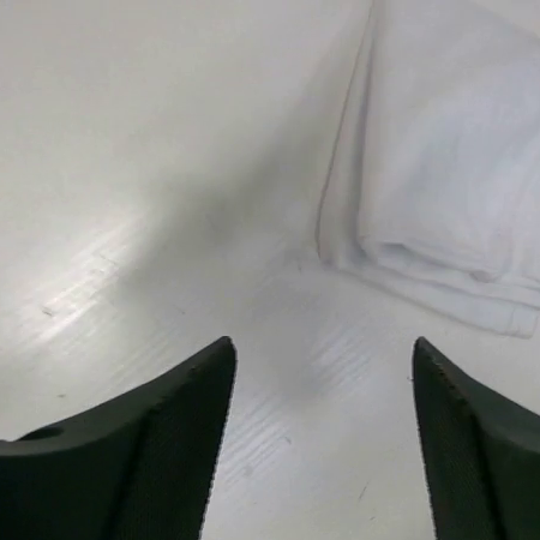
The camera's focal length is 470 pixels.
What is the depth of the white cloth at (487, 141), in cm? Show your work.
True size ~ 17.5 cm
Edges: (424, 304), (530, 35)
Size in pixels = sqrt((530 - 424)**2 + (304 - 35)**2) = 289 px
Distance = focal length * true size / size in pixels = 470 * 17.5 / 289 = 28.5 cm
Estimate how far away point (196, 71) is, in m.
0.24
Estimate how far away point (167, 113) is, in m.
0.24
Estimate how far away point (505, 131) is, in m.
0.27
